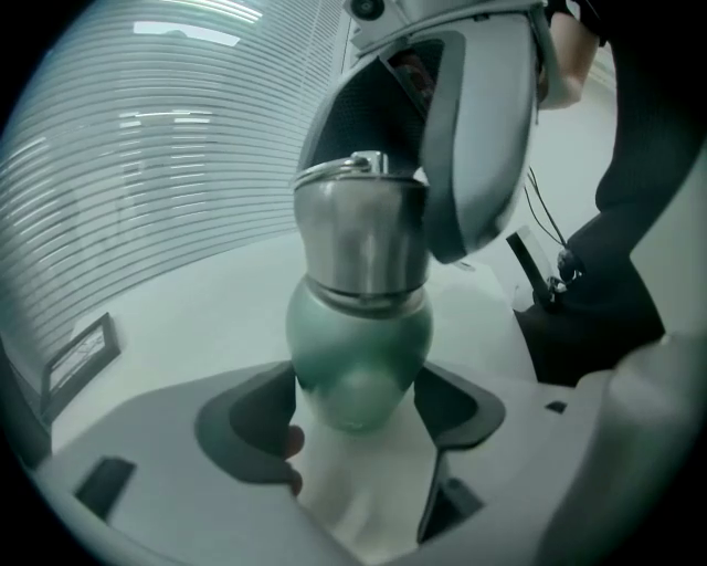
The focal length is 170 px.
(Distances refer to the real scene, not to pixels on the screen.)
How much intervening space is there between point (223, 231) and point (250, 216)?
8.0cm

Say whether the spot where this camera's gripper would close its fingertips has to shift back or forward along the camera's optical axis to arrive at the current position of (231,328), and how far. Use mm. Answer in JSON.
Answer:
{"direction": "forward", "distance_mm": 49}

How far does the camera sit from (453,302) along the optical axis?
23.5 cm

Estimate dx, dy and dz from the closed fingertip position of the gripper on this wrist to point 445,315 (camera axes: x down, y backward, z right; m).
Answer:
(-0.008, -0.098, 0.115)

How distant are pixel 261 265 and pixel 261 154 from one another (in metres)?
0.302

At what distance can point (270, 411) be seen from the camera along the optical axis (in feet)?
0.169

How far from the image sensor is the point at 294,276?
275mm

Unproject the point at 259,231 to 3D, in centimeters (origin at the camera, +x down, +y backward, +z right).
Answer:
(-14.1, -41.8, -26.9)

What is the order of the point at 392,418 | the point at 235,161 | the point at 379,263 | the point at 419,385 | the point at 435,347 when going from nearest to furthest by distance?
the point at 379,263 → the point at 419,385 → the point at 392,418 → the point at 435,347 → the point at 235,161

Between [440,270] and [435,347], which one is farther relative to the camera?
[440,270]

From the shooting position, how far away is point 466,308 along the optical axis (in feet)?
0.725

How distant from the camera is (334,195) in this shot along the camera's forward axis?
1.67 inches

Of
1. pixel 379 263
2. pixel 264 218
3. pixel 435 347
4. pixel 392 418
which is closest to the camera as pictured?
pixel 379 263

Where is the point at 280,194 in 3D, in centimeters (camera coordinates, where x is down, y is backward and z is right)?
(-25.6, -42.7, -21.9)

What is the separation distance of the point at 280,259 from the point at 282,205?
22.4cm

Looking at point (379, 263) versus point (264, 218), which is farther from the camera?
point (264, 218)

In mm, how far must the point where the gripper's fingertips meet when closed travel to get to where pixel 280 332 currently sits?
107

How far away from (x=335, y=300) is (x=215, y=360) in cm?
15.9

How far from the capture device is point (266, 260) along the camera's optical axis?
32.3 centimetres

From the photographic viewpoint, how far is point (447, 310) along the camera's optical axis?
218 mm

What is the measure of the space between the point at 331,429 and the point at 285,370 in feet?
0.224

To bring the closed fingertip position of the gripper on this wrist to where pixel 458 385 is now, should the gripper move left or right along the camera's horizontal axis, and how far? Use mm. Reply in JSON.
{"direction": "right", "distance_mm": 33}

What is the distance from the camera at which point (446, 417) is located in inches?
2.10

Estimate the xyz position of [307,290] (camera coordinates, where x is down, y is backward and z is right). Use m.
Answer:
(0.003, -0.059, -0.017)

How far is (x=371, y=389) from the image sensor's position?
0.060 m

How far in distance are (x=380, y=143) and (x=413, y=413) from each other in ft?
0.630

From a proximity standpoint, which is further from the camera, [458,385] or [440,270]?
[440,270]
